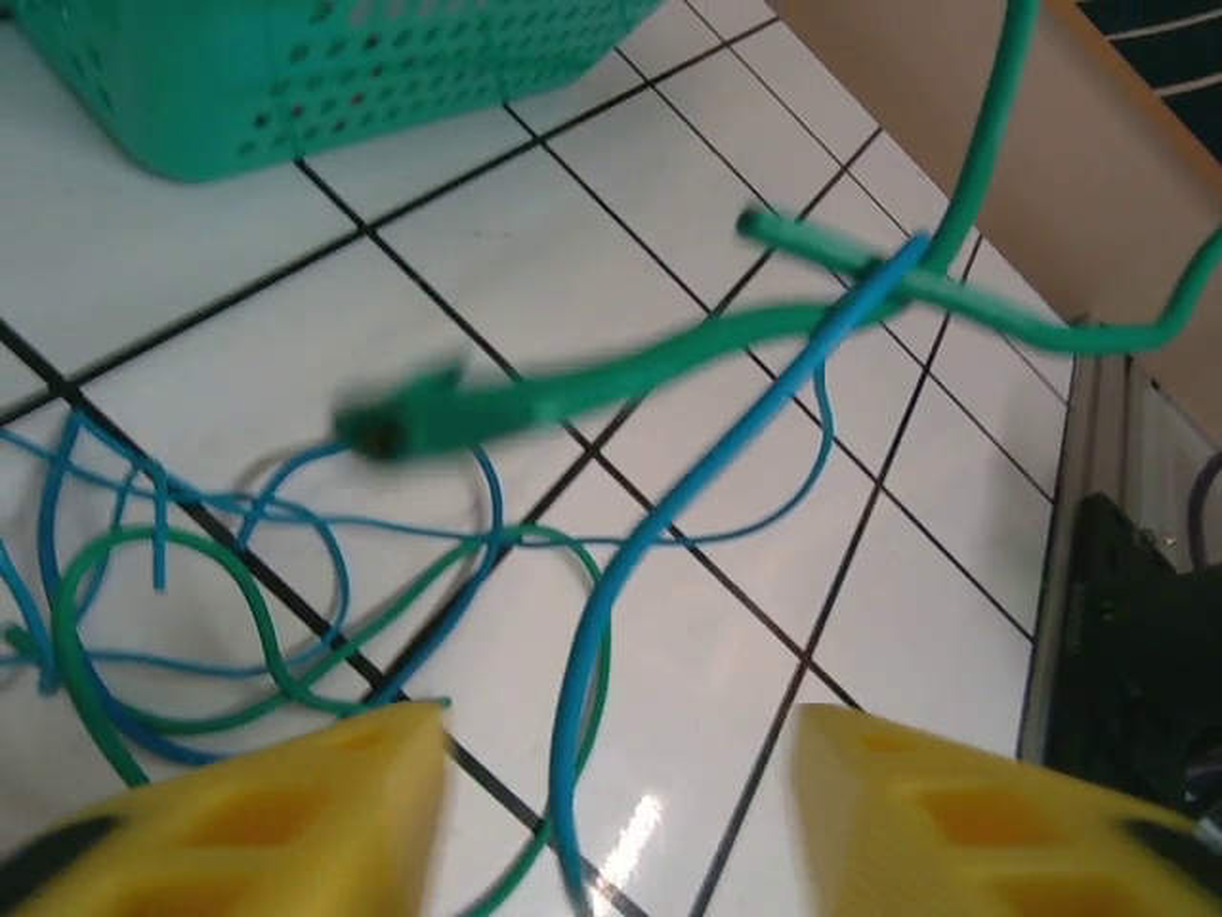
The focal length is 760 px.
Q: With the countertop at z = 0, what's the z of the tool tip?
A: 9.9 centimeters
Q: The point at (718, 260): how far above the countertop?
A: 0.0 centimeters
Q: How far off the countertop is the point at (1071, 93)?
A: 7.9 centimeters
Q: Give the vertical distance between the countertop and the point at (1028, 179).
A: 2.9 centimeters
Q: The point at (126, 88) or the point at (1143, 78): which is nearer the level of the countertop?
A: the point at (126, 88)
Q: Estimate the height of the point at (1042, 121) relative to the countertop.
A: 5.7 centimeters
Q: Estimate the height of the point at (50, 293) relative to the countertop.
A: 0.0 centimeters
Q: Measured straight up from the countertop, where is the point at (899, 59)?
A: 2.0 centimeters
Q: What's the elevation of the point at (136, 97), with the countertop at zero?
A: 3.0 centimeters
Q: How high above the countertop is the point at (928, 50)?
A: 3.7 centimeters
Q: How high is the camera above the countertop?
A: 18.3 centimeters
